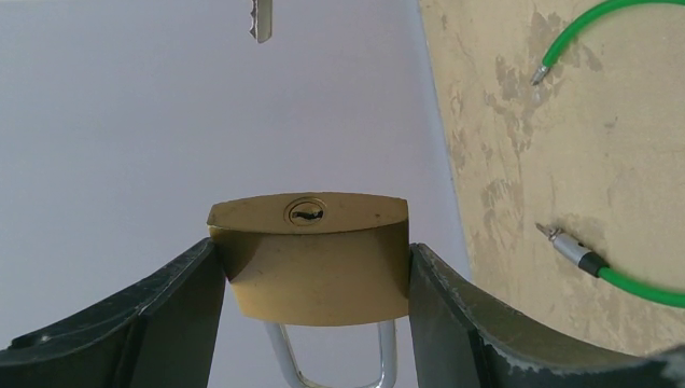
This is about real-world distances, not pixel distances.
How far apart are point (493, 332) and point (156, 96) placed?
0.70m

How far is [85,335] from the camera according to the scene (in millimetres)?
73

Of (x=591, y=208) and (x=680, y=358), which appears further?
(x=591, y=208)

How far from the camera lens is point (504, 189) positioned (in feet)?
2.03

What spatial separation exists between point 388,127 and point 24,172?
546mm

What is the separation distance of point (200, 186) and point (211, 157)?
0.05 meters

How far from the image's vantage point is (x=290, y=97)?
0.74 meters

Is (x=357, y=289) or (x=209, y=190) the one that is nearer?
(x=357, y=289)

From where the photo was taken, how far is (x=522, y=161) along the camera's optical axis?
1.873 feet

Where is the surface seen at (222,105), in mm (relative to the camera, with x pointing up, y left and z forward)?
(138, 187, 713)

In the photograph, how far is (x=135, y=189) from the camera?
2.204ft

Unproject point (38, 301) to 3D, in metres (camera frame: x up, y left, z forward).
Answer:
(-0.146, 0.416, 0.632)

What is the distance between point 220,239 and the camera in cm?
13.0

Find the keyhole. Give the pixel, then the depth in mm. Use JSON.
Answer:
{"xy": [306, 213], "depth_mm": 129}

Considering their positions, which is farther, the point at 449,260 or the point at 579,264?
the point at 449,260

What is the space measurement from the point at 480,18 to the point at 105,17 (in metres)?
0.55

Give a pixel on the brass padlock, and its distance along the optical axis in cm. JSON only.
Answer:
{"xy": [315, 267], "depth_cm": 12.6}

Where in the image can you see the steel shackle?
(330, 386)

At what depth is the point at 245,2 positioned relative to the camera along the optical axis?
29.02 inches

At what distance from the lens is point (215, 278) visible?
0.13 metres
